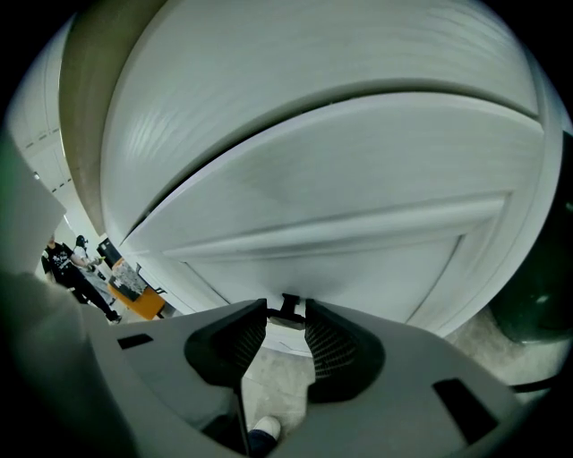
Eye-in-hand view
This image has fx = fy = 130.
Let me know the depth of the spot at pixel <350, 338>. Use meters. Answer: 0.05 meters.
